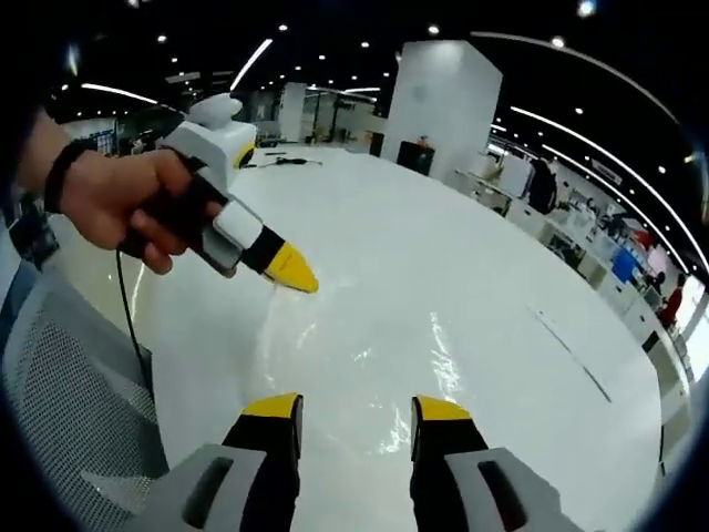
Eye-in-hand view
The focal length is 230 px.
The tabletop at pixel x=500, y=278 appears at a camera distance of 0.448m.
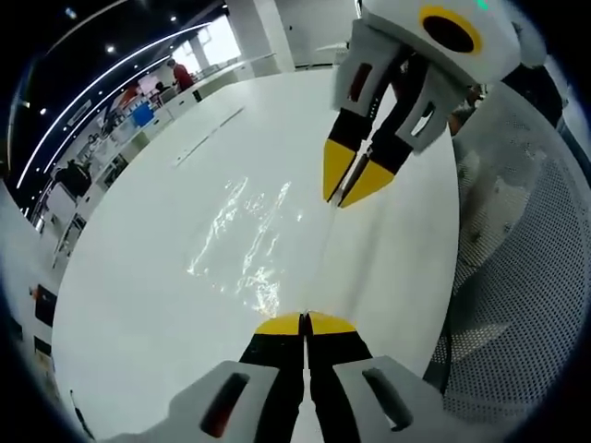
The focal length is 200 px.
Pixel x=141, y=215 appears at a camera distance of 0.350m.
